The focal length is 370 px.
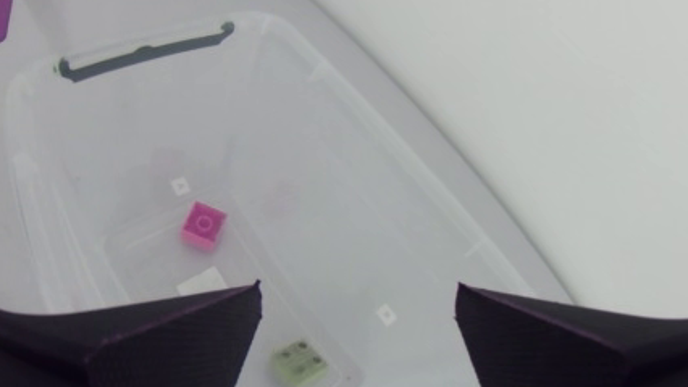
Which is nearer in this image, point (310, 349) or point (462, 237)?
point (462, 237)

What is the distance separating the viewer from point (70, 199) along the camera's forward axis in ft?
0.900

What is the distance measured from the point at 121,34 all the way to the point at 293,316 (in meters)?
0.444

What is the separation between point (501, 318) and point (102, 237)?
31.5 cm

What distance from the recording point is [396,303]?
0.341 m

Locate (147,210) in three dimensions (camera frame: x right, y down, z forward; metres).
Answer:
(-0.180, 0.015, 0.303)

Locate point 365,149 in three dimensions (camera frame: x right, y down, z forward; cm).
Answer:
(1.3, -2.6, 21.6)

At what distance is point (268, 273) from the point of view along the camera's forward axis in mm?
314

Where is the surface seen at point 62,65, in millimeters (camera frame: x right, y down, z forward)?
(-159, -72, 152)

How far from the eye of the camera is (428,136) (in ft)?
1.698

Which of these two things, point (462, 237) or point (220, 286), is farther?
point (220, 286)

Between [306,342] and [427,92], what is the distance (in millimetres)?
410

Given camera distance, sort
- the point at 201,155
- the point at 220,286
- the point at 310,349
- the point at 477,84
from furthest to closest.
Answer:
the point at 477,84 → the point at 201,155 → the point at 220,286 → the point at 310,349

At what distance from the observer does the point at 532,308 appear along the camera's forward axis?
0.221 ft

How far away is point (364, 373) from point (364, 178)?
178mm

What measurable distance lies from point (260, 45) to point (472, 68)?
33.8 cm

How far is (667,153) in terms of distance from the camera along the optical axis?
300mm

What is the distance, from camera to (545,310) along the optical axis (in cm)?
6.5

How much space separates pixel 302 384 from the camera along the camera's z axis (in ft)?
0.860

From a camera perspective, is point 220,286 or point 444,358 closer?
point 220,286

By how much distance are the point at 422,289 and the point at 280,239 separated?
5.98 inches

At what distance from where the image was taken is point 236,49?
23.8 cm

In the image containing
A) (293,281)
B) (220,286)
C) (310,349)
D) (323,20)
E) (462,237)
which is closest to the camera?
(462,237)
